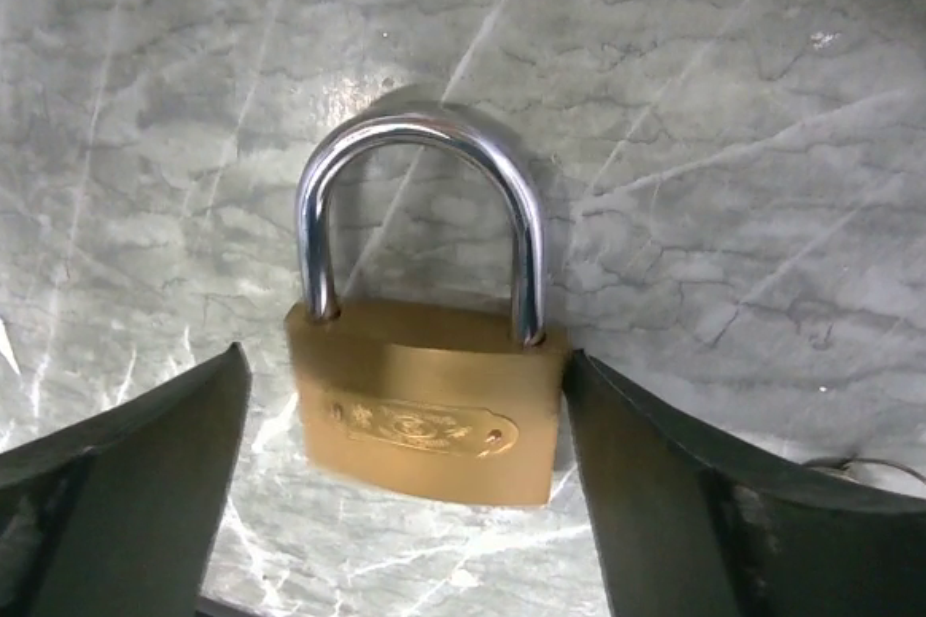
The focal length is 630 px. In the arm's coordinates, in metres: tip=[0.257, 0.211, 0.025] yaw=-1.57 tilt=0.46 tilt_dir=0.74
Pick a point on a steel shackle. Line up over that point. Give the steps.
Steel shackle: pixel (433, 124)
Where the gripper would land: (406, 365)
Error right in the picture ≈ 0.005 m
Error up in the picture ≈ 0.056 m
Picture right, in the arm's axes = (cos(yaw), sin(yaw)) = (cos(-1.57), sin(-1.57)) = (0.001, -1.000)
Picture up, in the arm's axes = (-sin(yaw), cos(yaw)) = (1.000, 0.001)
Move = error right * picture right + error up * picture up = 0.005 * (0.001, -1.000) + 0.056 * (1.000, 0.001) = (0.056, -0.005) m
New position = tip + move = (0.257, 0.211) + (0.056, -0.005) = (0.313, 0.206) m
Length of the move = sqrt(0.056^2 + (-0.005)^2) = 0.056 m
Lined up before the move (within 0.02 m)? 0.056 >= 0.02, so no
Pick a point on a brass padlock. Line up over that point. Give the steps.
Brass padlock: pixel (428, 401)
Where the gripper would land: (406, 365)
Error right in the picture ≈ 0.009 m
Error up in the picture ≈ -0.001 m
Picture right, in the arm's axes = (cos(yaw), sin(yaw)) = (cos(-1.57), sin(-1.57)) = (0.001, -1.000)
Picture up, in the arm's axes = (-sin(yaw), cos(yaw)) = (1.000, 0.001)
Move = error right * picture right + error up * picture up = 0.009 * (0.001, -1.000) + (-0.001) * (1.000, 0.001) = (-0.001, -0.009) m
New position = tip + move = (0.257, 0.211) + (-0.001, -0.009) = (0.256, 0.202) m
Length of the move = sqrt((-0.001)^2 + (-0.009)^2) = 0.009 m
Lined up before the move (within 0.02 m)? 0.009 < 0.02, so yes
